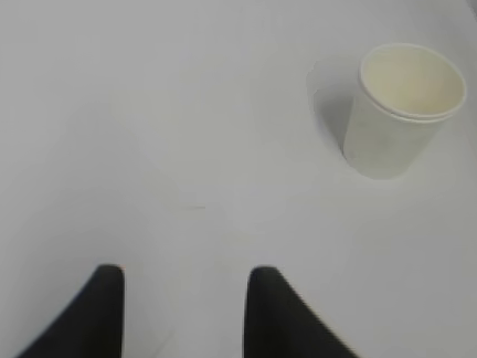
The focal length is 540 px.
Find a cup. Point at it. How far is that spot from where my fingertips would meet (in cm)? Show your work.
Where the fingertips would meet: at (189, 291), depth ≈ 12.0 cm
Cup: at (411, 88), depth ≈ 41.2 cm
Forward = object depth - fingertip depth = 41.2 - 12.0 = 29.2 cm
Right of the fingertips ≈ 17.3 cm
Down from the fingertips ≈ -7.7 cm
Total distance = √(forward² + right² + down²) = √(29.2² + 17.3² + (-7.7)²) = 34.8 cm
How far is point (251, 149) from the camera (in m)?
0.438
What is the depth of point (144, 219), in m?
0.400
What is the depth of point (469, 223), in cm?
39.3
